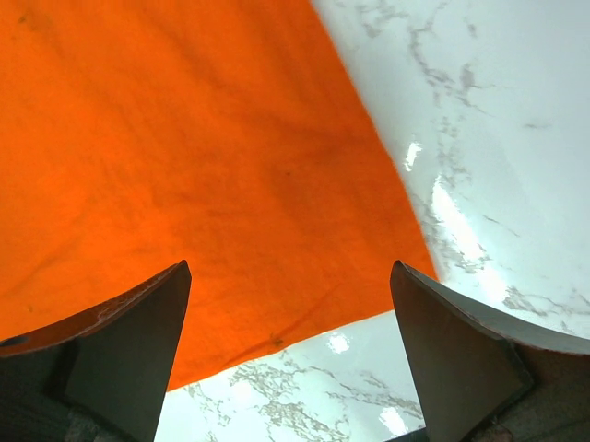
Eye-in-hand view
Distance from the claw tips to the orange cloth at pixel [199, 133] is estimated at 4 inches.
